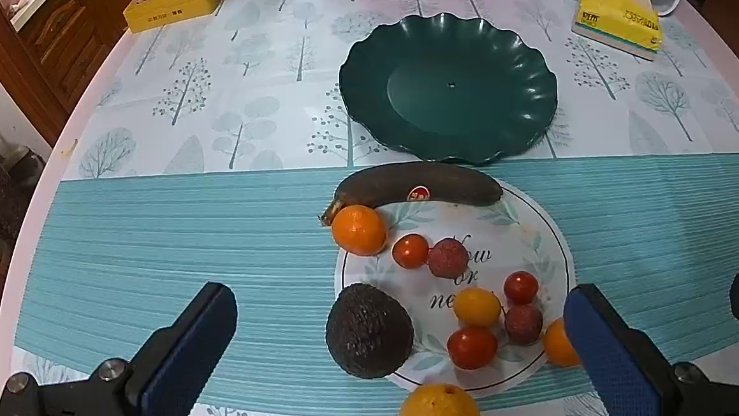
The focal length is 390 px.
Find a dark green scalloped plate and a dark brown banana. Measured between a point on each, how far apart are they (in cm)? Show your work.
Dark green scalloped plate: pixel (446, 87), depth ~ 43.2 cm
Dark brown banana: pixel (378, 185), depth ~ 33.3 cm
Gap across the image ~ 12.9 cm
Depth gap = 43.2 - 33.3 = 9.9 cm
Total distance = sqrt(gap across the image**2 + depth gap**2) = sqrt(12.9**2 + 9.9**2) = 16.3 cm
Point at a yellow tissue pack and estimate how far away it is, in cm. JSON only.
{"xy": [615, 13], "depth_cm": 45.8}
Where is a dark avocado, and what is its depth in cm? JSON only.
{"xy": [367, 323], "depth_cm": 23.9}
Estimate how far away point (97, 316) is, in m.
0.29
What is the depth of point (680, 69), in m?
0.47
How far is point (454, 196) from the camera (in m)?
0.34
